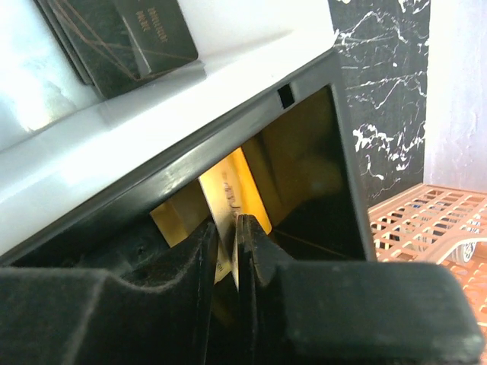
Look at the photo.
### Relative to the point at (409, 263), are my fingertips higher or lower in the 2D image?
The fingertips are higher in the 2D image.

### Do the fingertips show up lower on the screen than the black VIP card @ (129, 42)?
Yes.

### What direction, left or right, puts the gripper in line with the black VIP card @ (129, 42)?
The black VIP card @ (129, 42) is positioned to the gripper's left.

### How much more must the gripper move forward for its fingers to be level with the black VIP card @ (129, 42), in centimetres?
To be level with the black VIP card @ (129, 42), the gripper must still advance 5.0 cm.

